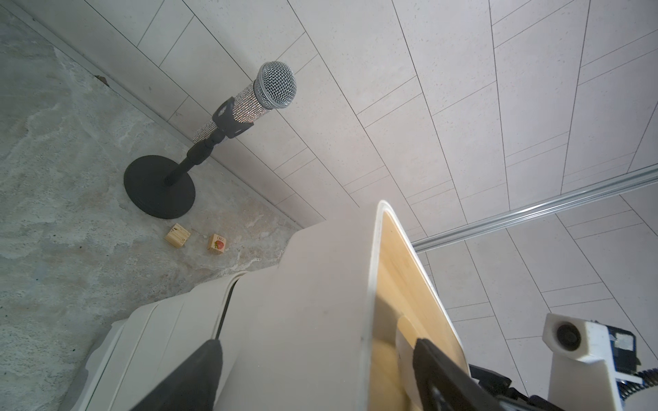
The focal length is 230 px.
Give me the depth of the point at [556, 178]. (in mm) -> approx. 614 millimeters
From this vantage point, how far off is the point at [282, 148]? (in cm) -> approx. 55.4 centimeters
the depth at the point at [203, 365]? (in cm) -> approx. 7.8 centimeters
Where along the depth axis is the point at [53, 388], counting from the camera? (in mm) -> approx. 249 millimeters
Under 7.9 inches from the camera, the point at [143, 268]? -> no
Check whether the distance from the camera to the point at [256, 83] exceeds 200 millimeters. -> yes
